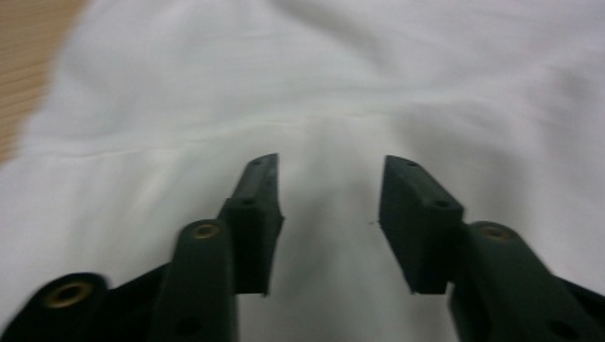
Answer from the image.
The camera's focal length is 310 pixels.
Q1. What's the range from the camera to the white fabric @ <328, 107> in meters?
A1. 0.187

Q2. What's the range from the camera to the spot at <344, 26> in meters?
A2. 0.216

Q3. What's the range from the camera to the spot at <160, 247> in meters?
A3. 0.150

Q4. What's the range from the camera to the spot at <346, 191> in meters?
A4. 0.162

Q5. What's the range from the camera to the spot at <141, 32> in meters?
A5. 0.220

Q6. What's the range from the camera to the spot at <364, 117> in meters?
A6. 0.182

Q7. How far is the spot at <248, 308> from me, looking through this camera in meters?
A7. 0.129

